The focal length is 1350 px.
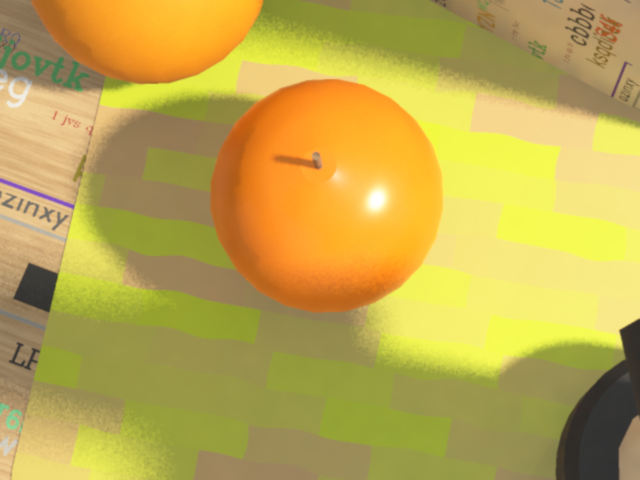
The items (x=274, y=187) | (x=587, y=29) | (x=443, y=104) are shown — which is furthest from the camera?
(x=443, y=104)

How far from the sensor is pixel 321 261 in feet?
1.321

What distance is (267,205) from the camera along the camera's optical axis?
1.319ft

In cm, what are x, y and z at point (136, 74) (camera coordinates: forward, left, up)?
(44.3, 6.0, 5.4)

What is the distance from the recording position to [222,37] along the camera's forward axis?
1.438 ft

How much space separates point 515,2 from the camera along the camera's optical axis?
441 mm

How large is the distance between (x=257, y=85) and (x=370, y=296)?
0.102 metres

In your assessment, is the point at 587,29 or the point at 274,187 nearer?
the point at 274,187

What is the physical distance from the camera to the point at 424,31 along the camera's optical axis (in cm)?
48.0

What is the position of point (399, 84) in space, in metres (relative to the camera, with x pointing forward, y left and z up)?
(0.476, -0.028, 0.055)

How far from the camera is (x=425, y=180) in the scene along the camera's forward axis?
1.351 ft

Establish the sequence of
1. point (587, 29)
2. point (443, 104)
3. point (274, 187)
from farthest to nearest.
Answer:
point (443, 104) → point (587, 29) → point (274, 187)

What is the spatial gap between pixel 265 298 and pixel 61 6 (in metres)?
0.118

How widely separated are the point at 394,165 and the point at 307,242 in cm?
3.5

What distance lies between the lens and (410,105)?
1.555 ft

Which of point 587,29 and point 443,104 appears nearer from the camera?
point 587,29

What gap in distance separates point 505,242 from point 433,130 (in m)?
0.047

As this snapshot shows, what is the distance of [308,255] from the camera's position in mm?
402

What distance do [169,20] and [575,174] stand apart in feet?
0.486

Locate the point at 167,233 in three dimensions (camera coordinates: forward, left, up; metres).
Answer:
(0.470, 0.053, 0.002)

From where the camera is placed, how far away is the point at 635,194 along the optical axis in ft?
1.510

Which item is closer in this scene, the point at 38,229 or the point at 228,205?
the point at 228,205

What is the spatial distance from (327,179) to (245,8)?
75mm
